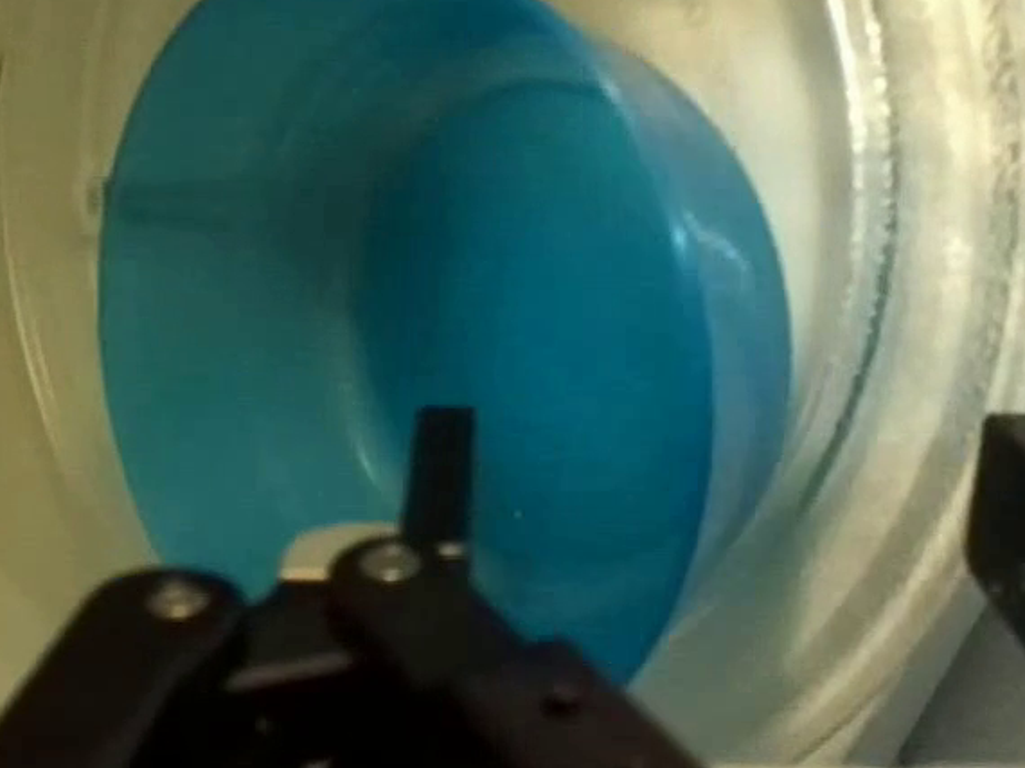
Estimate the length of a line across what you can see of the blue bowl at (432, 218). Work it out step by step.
Physical size ≈ 12.0 cm
Edges: (104, 208), (788, 371)
Size in the image = √((788 − 104)² + (371 − 208)²) = 703 px
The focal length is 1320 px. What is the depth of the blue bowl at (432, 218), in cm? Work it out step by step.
Distance from the camera = focal length × physical size / size in the image = 1320 × 12.0 / 703 = 22.5 cm
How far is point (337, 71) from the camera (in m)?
0.219
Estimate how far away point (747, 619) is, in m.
0.214
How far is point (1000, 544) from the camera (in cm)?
15.7
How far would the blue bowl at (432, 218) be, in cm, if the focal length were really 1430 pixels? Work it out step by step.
Distance from the camera = focal length × physical size / size in the image = 1430 × 12.0 / 703 = 24.4 cm
